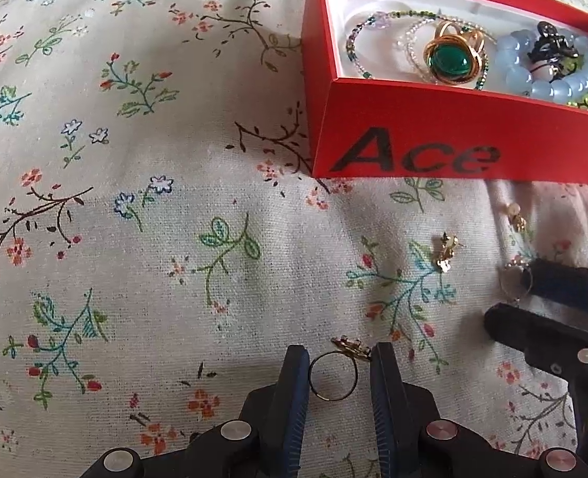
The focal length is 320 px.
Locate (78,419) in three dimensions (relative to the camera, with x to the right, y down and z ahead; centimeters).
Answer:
(-7.5, 5.9, 10.4)

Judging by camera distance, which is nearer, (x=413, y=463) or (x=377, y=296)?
(x=413, y=463)

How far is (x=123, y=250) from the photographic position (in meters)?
0.13

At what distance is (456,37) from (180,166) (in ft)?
0.39

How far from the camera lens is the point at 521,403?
122mm

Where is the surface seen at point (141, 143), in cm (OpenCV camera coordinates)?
(-6.4, -3.9, 14.7)

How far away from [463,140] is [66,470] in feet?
0.62

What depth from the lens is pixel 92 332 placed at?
117mm

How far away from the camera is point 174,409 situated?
11.2cm

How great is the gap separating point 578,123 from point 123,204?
182mm

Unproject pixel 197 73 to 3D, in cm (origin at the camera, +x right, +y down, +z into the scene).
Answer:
(-4.7, -7.8, 16.6)

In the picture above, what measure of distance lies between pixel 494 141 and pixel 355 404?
0.11 meters

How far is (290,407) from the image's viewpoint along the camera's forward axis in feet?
0.27

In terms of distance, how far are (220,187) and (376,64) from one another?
78 millimetres

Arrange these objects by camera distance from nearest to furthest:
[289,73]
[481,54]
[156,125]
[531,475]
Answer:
[531,475], [481,54], [156,125], [289,73]

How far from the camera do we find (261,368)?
12.3 cm

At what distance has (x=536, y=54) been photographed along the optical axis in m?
0.14

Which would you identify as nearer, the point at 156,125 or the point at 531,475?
the point at 531,475

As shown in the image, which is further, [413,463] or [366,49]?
[366,49]

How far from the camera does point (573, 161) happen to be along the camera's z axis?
0.483 feet

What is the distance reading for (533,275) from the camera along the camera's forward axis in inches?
5.61

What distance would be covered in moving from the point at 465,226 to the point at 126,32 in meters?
0.20

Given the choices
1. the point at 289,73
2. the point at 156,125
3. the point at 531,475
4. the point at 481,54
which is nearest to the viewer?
the point at 531,475
